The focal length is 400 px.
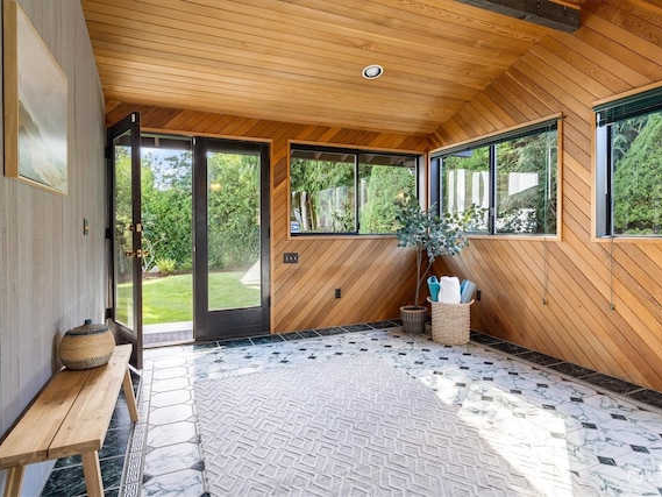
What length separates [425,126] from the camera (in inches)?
190

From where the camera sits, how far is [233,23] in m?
2.97

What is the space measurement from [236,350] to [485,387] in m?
2.22

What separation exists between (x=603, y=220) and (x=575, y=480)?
2082 millimetres

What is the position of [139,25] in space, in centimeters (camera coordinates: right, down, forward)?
(-136, -159, 288)

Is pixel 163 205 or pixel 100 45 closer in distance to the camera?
pixel 100 45

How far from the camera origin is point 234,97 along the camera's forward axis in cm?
386

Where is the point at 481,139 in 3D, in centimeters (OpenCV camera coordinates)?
(161, -117, 425)

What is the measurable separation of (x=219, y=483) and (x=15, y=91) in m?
1.75

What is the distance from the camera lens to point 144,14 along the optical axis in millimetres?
2793

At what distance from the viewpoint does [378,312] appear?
4.93 m

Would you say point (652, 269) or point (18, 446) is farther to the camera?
point (652, 269)

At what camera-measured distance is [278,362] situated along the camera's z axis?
11.4 feet

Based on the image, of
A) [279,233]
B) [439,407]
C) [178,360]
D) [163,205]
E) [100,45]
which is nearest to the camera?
[439,407]

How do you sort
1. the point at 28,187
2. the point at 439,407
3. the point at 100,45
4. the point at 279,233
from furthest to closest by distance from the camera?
the point at 279,233 → the point at 100,45 → the point at 439,407 → the point at 28,187

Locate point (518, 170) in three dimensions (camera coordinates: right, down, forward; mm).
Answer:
(1855, -771, 3915)

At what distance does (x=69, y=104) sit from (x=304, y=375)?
2364mm

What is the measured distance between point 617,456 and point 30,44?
10.3 feet

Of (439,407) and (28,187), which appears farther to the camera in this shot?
(439,407)

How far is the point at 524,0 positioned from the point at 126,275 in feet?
12.5

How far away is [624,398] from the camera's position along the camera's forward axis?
103 inches

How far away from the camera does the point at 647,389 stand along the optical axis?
2.75 meters

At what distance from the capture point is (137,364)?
10.8ft
